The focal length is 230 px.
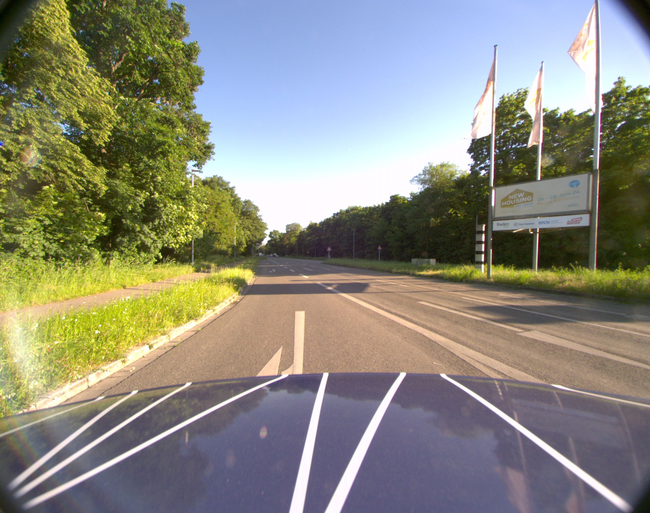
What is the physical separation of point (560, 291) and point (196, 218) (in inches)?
769

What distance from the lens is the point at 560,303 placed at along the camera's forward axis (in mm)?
7351

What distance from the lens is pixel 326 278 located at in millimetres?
15437

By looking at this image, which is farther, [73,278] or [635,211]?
[635,211]

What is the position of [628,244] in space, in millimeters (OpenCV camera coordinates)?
(25951, -1234, 19588)

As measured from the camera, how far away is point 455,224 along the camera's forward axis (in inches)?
1349

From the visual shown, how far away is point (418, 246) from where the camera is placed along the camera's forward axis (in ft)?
128

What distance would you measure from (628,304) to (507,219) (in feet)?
16.8

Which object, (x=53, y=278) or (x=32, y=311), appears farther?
(x=53, y=278)

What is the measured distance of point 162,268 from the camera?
55.8 feet

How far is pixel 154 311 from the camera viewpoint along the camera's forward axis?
18.4 feet

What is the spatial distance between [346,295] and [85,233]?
40.7 feet

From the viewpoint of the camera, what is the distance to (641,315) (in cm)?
583

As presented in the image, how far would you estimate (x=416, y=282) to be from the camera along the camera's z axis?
12.8 m

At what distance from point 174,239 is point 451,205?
36.0 metres

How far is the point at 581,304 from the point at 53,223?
19408mm

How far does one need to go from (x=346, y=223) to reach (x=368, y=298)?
63886 mm

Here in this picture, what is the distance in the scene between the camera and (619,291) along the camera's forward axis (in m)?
6.77

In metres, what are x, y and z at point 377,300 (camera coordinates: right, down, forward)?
(1.88, 1.53, 8.39)

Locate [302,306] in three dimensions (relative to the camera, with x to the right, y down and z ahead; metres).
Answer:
(-0.77, 1.56, 7.45)

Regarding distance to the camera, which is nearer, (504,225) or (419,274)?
(504,225)

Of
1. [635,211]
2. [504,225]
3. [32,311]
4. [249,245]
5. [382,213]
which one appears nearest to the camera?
[32,311]

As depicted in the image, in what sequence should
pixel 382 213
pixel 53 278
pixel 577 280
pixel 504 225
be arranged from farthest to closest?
pixel 382 213 > pixel 504 225 > pixel 577 280 > pixel 53 278
